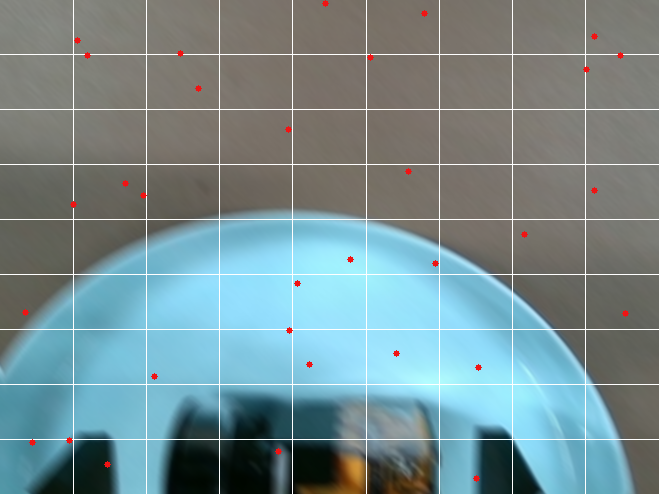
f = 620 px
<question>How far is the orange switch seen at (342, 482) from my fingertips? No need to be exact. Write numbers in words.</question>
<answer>Two centimetres.</answer>
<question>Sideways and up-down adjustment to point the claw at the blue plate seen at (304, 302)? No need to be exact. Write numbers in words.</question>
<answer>Right: zero centimetres, up: three centimetres.</answer>
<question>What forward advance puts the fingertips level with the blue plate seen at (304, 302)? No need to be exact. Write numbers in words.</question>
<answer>Two centimetres.</answer>
